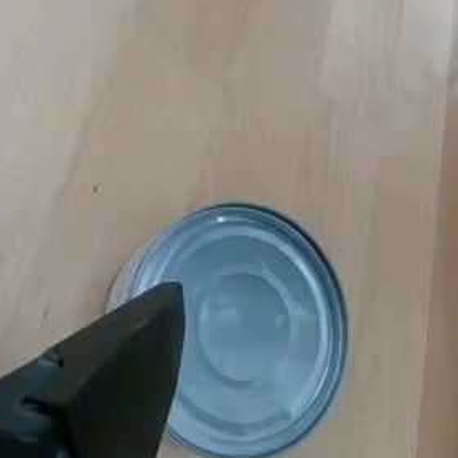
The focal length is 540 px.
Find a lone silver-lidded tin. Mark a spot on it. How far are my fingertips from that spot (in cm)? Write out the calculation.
Where the fingertips would meet: at (325, 304), depth ~ 10.9 cm
Lone silver-lidded tin: at (234, 331), depth ~ 17.8 cm
Forward = object depth - fingertip depth = 17.8 - 10.9 = 6.9 cm
Right of the fingertips ~ -2.3 cm
Down from the fingertips ~ 2.1 cm
Distance = sqrt(forward**2 + right**2 + down**2) = sqrt(6.9**2 + (-2.3)**2 + 2.1**2) = 7.6 cm
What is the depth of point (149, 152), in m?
0.21
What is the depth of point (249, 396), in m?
0.18
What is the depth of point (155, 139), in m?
0.21
